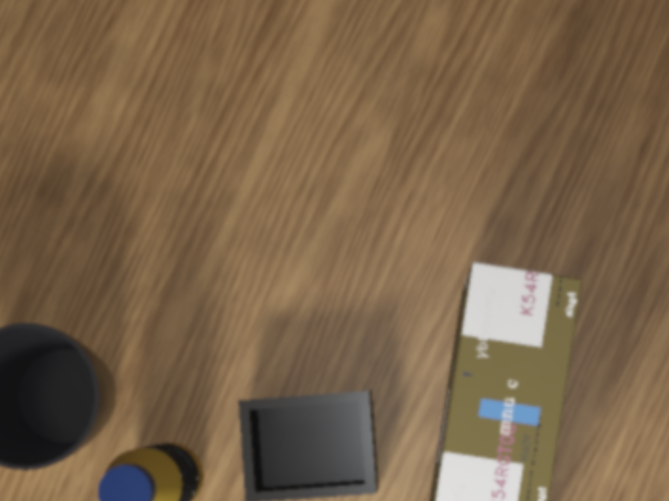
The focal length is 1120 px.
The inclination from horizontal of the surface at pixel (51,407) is 0°.
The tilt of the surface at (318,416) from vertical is 90°.
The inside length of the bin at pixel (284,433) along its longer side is 69 mm.
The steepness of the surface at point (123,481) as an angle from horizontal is 0°.
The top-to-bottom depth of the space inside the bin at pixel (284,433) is 38 mm.
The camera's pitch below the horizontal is 82°.
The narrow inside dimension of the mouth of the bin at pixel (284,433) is 52 mm.
